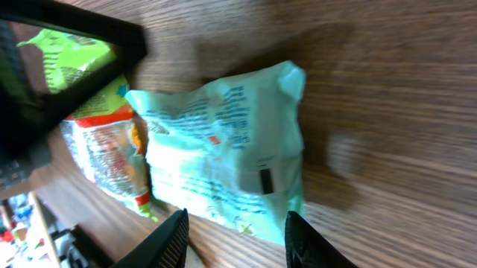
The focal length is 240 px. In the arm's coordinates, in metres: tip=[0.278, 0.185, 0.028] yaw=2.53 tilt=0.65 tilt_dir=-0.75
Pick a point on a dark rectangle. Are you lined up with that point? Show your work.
Dark rectangle: at (265, 174)
Going straight down, the gripper lands at: (251, 207)
Gap right in the picture: about 0.006 m
Gap up in the picture: about 0.016 m
Picture right, in the arm's axes = (cos(yaw), sin(yaw)) = (cos(2.53), sin(2.53)) = (-0.819, 0.574)
Picture up, in the arm's axes = (-sin(yaw), cos(yaw)) = (-0.574, -0.819)
Move = gap right * picture right + gap up * picture up = 0.006 * (-0.819, 0.574) + 0.016 * (-0.574, -0.819) = (-0.014, -0.010) m
Target = tip + move = (0.278, 0.185) + (-0.014, -0.010) = (0.264, 0.175) m
Length of the move = sqrt((-0.014)^2 + (-0.010)^2) = 0.017 m
Lined up (within 0.02 m)? 0.017 < 0.02, so yes
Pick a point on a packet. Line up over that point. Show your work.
Packet: at (226, 144)
Going straight down, the gripper lands at: (251, 207)
Gap right in the picture: about -0.014 m
Gap up in the picture: about 0.024 m
Picture right, in the arm's axes = (cos(yaw), sin(yaw)) = (cos(2.53), sin(2.53)) = (-0.819, 0.574)
Picture up, in the arm's axes = (-sin(yaw), cos(yaw)) = (-0.574, -0.819)
Move = gap right * picture right + gap up * picture up = -0.014 * (-0.819, 0.574) + 0.024 * (-0.574, -0.819) = (-0.002, -0.028) m
Target = tip + move = (0.278, 0.185) + (-0.002, -0.028) = (0.276, 0.157) m
Length of the move = sqrt((-0.002)^2 + (-0.028)^2) = 0.028 m
Lined up to begin with (within 0.02 m)? 0.028 >= 0.02, so no
